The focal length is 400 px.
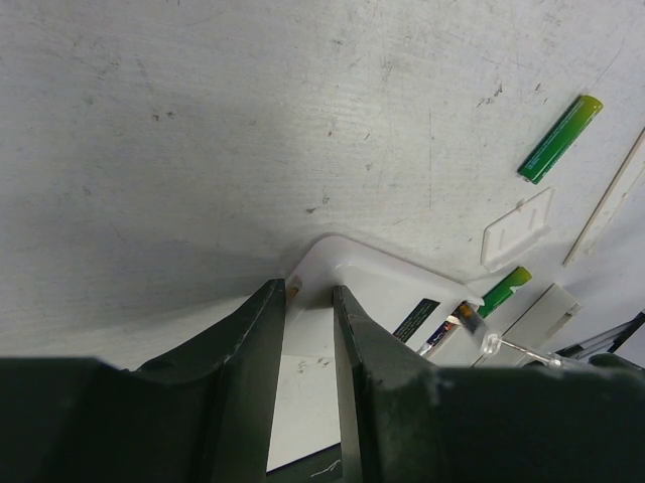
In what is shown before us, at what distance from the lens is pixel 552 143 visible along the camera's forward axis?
0.590 feet

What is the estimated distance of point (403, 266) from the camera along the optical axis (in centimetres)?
17.3

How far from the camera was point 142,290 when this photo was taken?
0.409 feet

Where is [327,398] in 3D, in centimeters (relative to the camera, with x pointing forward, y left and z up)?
(24.4, -0.4, -9.4)

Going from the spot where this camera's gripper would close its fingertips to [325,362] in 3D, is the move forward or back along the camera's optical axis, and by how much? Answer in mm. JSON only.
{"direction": "forward", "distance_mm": 64}

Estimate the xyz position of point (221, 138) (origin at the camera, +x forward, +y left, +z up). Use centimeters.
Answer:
(10.7, 2.7, 2.9)

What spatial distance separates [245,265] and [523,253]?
19.5 centimetres

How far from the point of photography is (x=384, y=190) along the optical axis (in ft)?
0.50

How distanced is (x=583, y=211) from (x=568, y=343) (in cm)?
32.3

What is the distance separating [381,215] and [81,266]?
106 millimetres

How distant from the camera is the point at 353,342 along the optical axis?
0.290 feet

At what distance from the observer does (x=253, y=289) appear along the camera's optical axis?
0.15m

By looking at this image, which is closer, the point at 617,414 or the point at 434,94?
the point at 617,414

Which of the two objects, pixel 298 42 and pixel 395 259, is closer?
pixel 298 42

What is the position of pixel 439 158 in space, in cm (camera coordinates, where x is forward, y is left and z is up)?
(15.6, -4.7, 3.5)

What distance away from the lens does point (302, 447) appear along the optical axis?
274 mm

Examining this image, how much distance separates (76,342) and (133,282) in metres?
0.03

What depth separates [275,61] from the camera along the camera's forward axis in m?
0.10

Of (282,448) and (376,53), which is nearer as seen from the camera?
(376,53)

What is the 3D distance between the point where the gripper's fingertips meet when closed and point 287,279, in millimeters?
11

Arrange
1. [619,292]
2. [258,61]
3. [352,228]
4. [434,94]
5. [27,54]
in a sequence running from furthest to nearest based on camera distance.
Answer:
[619,292] → [352,228] → [434,94] → [258,61] → [27,54]

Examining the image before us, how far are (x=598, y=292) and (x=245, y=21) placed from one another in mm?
462

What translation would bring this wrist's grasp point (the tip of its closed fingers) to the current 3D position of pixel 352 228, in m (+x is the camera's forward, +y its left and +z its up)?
(0.007, -0.018, 0.024)

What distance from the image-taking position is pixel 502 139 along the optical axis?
0.17 meters

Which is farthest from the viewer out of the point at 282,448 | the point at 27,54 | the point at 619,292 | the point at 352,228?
the point at 619,292

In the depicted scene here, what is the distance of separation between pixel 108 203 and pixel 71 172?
1.2 cm

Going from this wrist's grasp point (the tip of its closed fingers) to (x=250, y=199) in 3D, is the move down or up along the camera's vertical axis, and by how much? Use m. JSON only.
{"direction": "up", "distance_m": 0.032}
